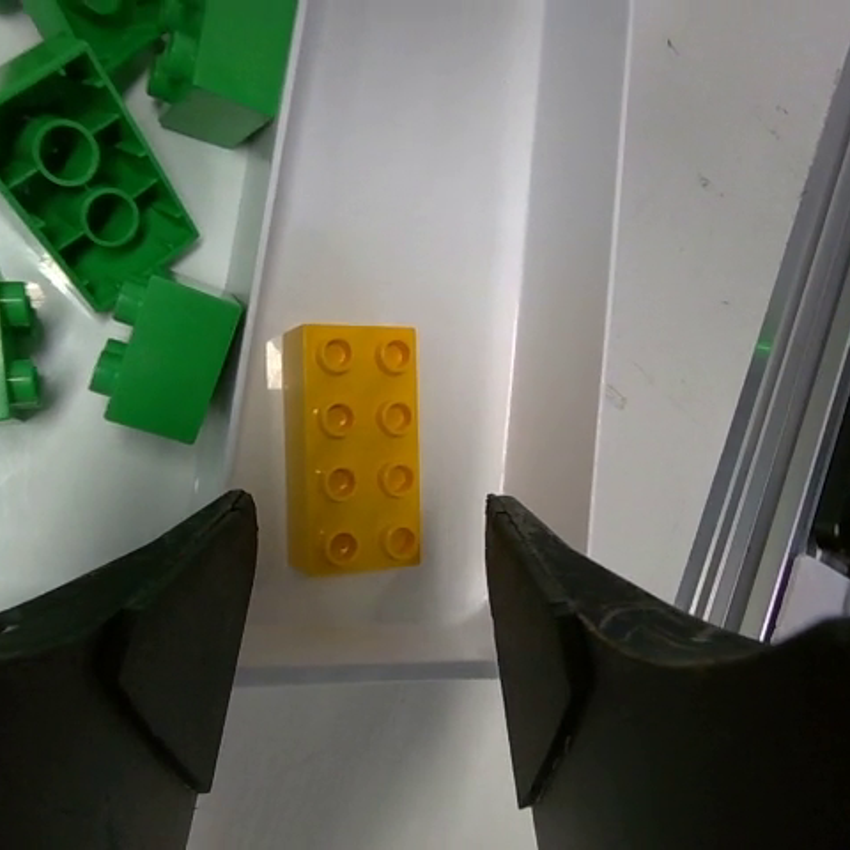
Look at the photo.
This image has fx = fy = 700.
Please, the length of the yellow brick located at (347, 372)? [centimeters] -> 6.3 cm
Can I get the width of the yellow brick located at (347, 372)? [centimeters] -> 3.5 cm
Depth-wise, which is further back, the yellow brick located at (347, 372) or the green brick located at (160, 376)? -> the yellow brick
